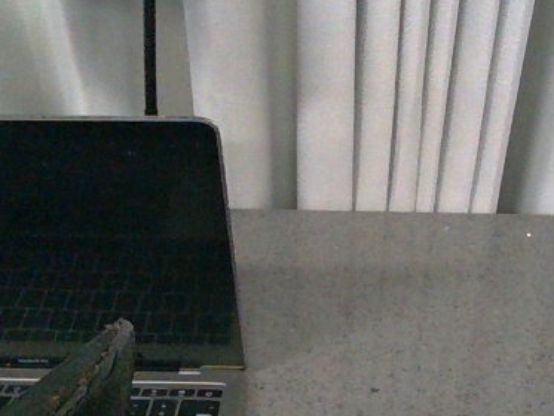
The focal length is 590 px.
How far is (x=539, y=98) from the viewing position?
22.39 inches

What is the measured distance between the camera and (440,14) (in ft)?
1.64

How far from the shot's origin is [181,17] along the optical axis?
1.827 feet

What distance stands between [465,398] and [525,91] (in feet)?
1.06

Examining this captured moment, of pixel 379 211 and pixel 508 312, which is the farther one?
pixel 379 211

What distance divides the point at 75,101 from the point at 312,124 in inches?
9.15

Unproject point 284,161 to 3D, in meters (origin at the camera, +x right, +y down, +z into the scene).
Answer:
(0.009, -0.050, 0.633)

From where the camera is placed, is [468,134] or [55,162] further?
[468,134]

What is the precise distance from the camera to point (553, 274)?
52.0cm

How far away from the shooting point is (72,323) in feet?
1.34

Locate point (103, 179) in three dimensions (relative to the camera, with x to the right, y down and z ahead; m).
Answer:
(-0.093, -0.016, 0.325)

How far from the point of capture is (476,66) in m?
0.52

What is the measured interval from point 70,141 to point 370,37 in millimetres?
304

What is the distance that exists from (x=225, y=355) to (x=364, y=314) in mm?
128

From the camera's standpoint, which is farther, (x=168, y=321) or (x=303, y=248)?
(x=303, y=248)

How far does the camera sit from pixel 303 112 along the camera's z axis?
57.6cm

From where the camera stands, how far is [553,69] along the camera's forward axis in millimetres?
546

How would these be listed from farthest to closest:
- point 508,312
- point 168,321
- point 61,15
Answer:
point 61,15 → point 508,312 → point 168,321

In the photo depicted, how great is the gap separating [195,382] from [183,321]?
1.97 inches

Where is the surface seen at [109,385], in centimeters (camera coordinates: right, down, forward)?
(-2.5, 2.6, 8.9)

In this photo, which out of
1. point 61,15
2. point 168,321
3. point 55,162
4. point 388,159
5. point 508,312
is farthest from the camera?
point 388,159

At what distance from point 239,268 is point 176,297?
16.2cm

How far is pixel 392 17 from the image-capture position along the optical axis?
1.649 feet
